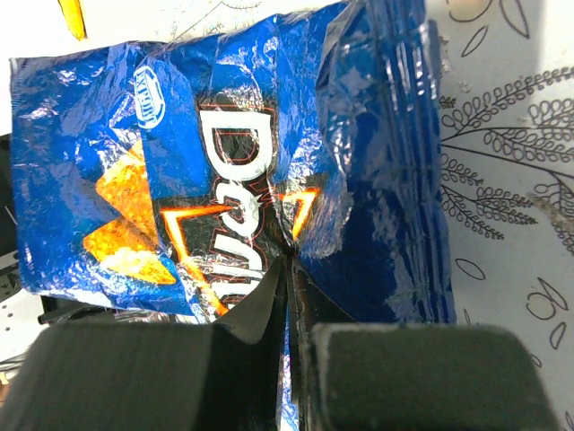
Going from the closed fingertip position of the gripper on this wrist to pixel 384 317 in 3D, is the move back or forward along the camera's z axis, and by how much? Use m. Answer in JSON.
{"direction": "back", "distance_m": 0.045}

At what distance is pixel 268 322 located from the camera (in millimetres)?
78

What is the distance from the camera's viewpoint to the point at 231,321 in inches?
3.17

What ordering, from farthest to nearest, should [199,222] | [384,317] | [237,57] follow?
[199,222] > [237,57] > [384,317]

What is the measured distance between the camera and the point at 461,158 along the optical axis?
0.270ft

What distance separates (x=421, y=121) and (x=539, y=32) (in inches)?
1.07

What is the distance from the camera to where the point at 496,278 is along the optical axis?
0.08m

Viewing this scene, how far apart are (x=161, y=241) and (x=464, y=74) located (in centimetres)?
14.8

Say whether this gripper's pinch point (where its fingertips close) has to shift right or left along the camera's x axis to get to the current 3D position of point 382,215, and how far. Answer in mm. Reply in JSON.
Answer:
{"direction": "right", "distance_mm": 25}

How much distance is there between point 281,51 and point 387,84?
4.6cm

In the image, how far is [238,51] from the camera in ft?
0.42

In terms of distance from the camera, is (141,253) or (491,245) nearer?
(491,245)

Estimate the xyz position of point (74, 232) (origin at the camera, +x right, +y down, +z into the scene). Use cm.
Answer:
(-12.4, 0.7, 20.0)

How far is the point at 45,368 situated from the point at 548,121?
8.5cm

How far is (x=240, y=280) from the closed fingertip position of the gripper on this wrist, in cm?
2.5

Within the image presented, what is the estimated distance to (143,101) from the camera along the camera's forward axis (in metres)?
0.16

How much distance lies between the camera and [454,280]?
3.65 inches

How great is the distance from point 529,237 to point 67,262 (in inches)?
8.92

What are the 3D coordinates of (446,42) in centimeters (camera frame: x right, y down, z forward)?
(3.5, -4.0, 7.8)

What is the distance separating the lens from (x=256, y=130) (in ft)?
0.43

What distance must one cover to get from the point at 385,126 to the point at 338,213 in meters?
0.03

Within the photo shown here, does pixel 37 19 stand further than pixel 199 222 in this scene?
Yes

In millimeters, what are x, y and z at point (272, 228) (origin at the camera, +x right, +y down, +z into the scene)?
(-7, 4, 141)

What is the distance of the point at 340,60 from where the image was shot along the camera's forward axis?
8.7 cm

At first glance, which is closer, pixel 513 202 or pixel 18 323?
pixel 513 202

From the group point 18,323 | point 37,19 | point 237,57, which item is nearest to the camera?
point 237,57

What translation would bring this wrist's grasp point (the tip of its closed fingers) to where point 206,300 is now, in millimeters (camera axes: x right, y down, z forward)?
(-40, 21, 22)
